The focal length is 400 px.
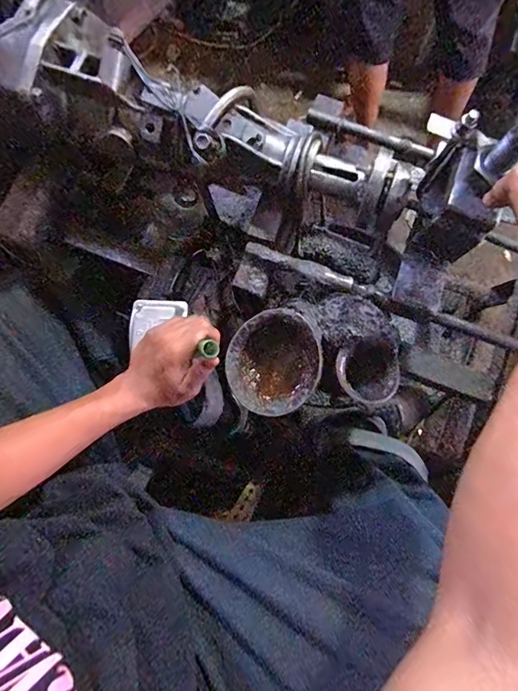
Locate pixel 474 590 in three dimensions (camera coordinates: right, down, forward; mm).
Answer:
(116, 131, 212)

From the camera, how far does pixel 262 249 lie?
488mm

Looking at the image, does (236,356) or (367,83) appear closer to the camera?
(236,356)

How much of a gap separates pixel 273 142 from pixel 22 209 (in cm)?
37.0

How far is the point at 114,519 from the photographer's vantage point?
474mm

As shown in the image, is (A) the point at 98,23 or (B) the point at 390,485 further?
(B) the point at 390,485

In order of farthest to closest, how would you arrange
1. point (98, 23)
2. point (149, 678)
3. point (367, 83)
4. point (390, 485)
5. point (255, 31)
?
point (255, 31) > point (367, 83) > point (390, 485) > point (98, 23) > point (149, 678)

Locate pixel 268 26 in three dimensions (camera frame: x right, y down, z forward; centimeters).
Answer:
(3.7, -109.5, 134.8)

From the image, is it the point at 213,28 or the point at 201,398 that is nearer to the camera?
the point at 201,398

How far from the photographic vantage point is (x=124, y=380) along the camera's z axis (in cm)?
49.0

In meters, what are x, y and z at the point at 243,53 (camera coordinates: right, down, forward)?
(-0.052, -1.048, 1.415)

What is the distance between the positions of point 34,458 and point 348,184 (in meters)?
0.454

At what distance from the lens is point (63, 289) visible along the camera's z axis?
2.086 ft

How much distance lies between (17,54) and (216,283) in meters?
0.326

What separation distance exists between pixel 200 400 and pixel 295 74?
4.018 ft

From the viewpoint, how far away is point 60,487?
0.470 metres

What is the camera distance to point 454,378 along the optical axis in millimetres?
540

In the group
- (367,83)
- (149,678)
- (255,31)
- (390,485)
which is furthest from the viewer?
(255,31)

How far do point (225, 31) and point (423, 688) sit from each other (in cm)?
178.0

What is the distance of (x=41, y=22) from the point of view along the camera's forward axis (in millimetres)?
431

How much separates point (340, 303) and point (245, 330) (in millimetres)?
121

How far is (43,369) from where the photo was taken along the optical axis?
657mm

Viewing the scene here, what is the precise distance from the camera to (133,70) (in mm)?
438
